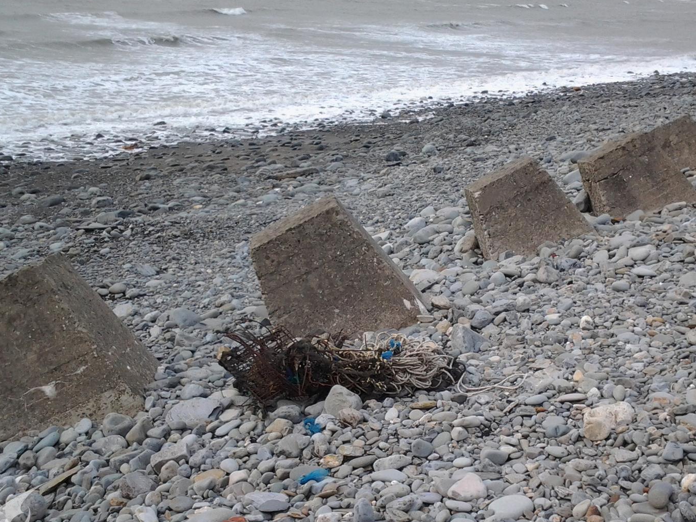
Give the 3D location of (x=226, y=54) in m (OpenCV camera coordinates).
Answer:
(-3.13, -5.34, 20.05)

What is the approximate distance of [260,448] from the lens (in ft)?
11.0

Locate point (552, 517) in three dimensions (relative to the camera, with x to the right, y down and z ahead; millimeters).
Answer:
(706, 884, 2550)

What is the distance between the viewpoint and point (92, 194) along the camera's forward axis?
854 cm

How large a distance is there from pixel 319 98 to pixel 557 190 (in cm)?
945

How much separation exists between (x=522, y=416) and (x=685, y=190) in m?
3.42

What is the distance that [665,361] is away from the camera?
3.49m

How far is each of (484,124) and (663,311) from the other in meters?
7.77

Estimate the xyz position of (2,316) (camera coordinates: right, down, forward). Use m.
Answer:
(-1.68, 0.27, 3.80)

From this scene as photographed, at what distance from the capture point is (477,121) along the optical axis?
11735 mm

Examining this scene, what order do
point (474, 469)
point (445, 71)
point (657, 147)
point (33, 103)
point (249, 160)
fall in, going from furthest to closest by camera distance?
point (445, 71) > point (33, 103) > point (249, 160) > point (657, 147) > point (474, 469)

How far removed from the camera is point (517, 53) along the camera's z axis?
21416mm

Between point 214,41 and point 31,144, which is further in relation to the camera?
point 214,41

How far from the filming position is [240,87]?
1541cm

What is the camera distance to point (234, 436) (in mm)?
3540

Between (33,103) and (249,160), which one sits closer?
(249,160)

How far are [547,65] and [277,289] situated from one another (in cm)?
1597

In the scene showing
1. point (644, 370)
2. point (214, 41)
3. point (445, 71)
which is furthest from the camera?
point (214, 41)

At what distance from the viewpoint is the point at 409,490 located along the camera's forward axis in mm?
2871

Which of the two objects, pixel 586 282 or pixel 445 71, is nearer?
pixel 586 282

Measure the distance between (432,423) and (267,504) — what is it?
33.0 inches

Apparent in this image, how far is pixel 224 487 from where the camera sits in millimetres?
3147

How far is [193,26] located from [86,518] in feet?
80.5
